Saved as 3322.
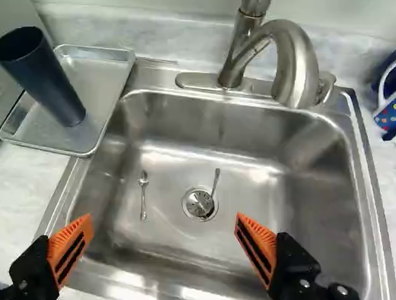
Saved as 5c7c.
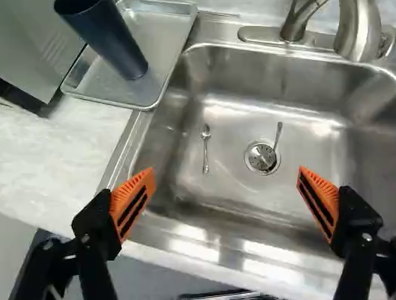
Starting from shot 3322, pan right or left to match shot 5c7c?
left
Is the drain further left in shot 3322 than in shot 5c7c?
yes
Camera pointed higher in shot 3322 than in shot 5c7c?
yes
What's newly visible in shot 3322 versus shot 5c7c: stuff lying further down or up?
up
